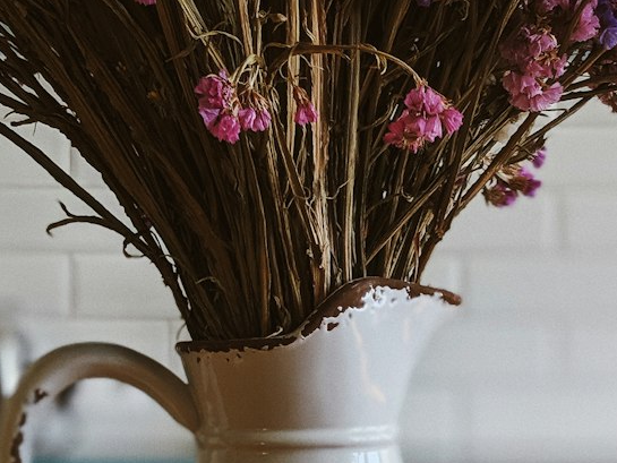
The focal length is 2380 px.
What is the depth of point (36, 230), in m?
1.420
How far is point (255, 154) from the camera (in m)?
0.872
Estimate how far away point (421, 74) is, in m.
0.921
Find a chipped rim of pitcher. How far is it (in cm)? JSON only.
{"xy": [322, 314], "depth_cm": 88.7}
